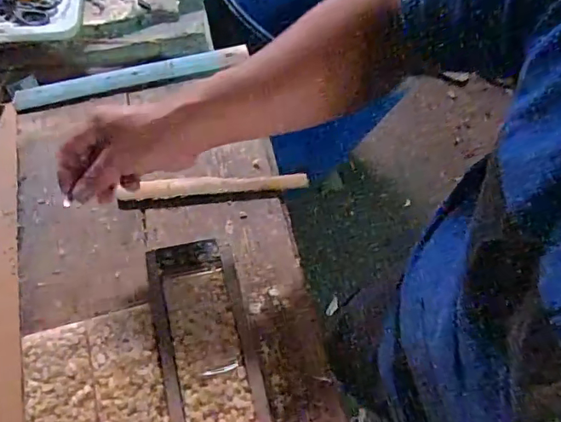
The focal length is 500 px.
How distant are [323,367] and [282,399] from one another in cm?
5.1

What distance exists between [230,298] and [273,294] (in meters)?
0.06

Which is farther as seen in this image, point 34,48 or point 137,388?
point 34,48

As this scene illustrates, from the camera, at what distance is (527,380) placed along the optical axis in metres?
0.35

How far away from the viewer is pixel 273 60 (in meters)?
0.44

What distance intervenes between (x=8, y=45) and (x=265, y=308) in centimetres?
54.7

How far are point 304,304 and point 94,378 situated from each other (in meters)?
0.22

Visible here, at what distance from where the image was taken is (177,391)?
44.3 centimetres

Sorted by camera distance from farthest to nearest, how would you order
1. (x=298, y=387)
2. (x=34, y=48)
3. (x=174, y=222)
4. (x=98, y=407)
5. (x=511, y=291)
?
1. (x=34, y=48)
2. (x=174, y=222)
3. (x=298, y=387)
4. (x=98, y=407)
5. (x=511, y=291)

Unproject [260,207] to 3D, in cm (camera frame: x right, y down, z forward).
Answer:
(-2.7, -0.3, 57.2)

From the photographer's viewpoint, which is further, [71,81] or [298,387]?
[71,81]

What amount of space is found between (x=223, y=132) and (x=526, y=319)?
279mm

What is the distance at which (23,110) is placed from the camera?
0.62m

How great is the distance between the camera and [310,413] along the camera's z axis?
47.0 cm

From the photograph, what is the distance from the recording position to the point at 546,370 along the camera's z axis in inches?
13.56

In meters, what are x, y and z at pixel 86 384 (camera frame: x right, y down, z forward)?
(-0.183, 0.162, 0.441)

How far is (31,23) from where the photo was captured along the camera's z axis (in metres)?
0.70

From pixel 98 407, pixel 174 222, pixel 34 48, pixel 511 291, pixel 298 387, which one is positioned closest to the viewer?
pixel 511 291

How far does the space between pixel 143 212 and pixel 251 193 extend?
128mm

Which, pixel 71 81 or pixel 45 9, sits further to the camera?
pixel 45 9

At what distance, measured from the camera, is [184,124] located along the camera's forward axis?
431mm

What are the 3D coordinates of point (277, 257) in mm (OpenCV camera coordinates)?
(-8, 51, 546)

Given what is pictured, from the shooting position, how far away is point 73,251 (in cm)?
53.3
